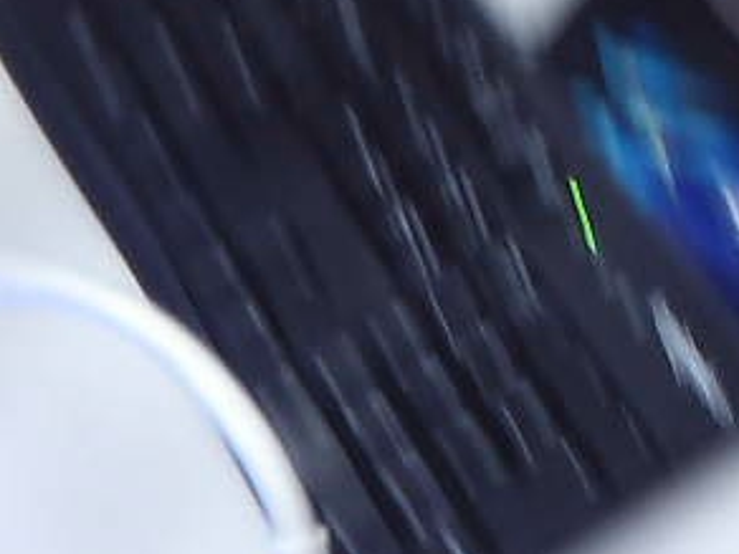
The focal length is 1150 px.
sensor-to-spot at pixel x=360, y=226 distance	36.4 centimeters.
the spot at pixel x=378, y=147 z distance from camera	36.7 centimeters.
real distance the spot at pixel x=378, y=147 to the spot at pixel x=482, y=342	7.1 centimeters.
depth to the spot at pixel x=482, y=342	34.9 centimeters.
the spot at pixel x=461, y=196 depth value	36.0 centimeters.
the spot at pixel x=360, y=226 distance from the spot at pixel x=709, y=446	12.4 centimeters.
